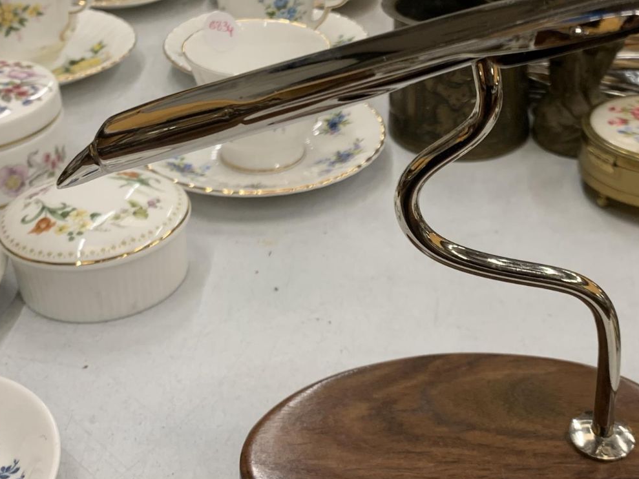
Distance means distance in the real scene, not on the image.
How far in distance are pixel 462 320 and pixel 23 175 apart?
0.33 meters

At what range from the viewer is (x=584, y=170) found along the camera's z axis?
717 millimetres

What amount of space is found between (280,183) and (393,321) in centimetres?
15

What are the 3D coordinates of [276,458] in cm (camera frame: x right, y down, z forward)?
(-2, 11, 48)

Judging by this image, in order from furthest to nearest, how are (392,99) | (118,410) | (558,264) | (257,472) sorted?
(392,99), (558,264), (118,410), (257,472)

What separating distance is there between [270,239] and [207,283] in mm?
67

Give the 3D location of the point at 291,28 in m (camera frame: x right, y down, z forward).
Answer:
(-0.02, -0.17, 0.74)

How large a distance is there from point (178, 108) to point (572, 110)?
1.58 feet

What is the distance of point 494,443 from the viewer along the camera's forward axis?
478 mm

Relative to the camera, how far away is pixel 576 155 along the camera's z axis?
783 millimetres

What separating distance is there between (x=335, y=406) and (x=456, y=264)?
0.37 feet

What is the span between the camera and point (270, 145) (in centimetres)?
71

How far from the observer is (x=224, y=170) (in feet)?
2.39

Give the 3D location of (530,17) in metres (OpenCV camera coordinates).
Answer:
(0.08, -0.08, 0.34)

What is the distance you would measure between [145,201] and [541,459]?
31 centimetres

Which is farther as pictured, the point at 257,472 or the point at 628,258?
the point at 628,258

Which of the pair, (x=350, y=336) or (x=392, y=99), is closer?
(x=350, y=336)

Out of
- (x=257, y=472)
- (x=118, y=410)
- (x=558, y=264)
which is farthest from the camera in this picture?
(x=558, y=264)

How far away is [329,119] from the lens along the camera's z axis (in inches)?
30.8

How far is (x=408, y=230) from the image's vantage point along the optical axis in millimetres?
433

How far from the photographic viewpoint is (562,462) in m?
0.47

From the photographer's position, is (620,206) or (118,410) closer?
(118,410)

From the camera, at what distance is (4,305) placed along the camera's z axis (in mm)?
638
